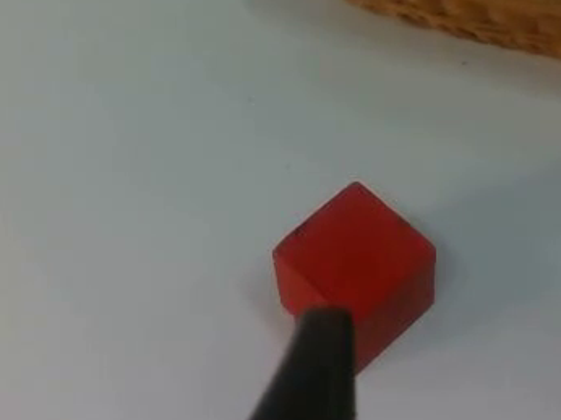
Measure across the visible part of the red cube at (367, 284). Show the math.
Actual size ≈ 6.2 cm
Edges: (305, 222), (407, 324)
Apparent size = √((407 − 305)² + (324 − 222)²) = 144 px
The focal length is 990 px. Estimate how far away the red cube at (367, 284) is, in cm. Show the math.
Distance = focal length × actual size / apparent size = 990 × 6.2 / 144 = 42.6 cm
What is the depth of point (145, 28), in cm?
56.7
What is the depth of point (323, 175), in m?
0.491
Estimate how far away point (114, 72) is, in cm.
54.5
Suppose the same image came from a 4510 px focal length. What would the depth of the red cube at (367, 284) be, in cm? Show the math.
Distance = focal length × actual size / apparent size = 4510 × 6.2 / 144 = 194.2 cm
